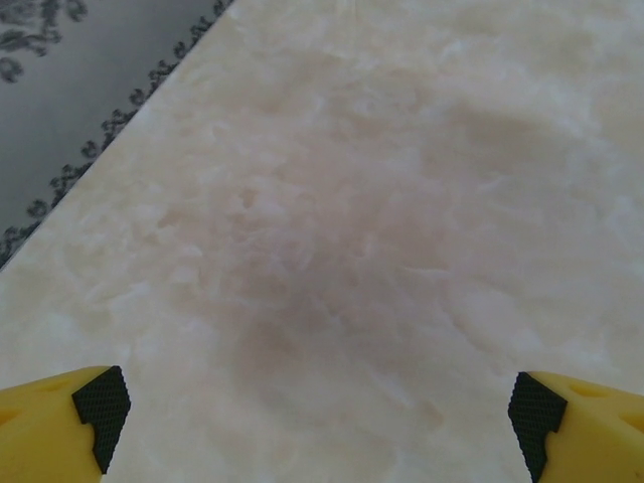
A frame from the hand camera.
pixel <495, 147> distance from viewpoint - 8.8 inches
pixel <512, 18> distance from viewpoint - 10.4 inches
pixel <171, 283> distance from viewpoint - 8.4 inches
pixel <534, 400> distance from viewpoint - 3.3 inches
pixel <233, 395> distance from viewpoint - 7.3 inches
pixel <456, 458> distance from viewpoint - 6.5 inches
